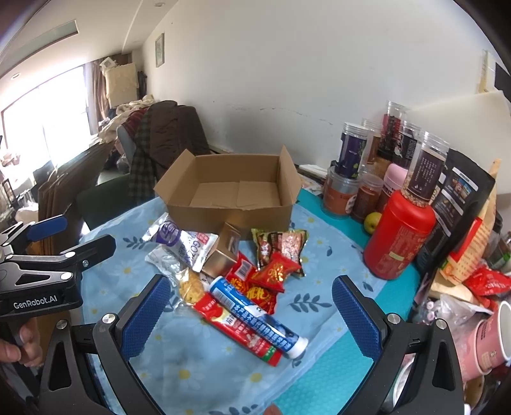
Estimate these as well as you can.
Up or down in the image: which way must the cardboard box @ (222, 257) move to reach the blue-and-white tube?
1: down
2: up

1

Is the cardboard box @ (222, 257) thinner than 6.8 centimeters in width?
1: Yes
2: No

1

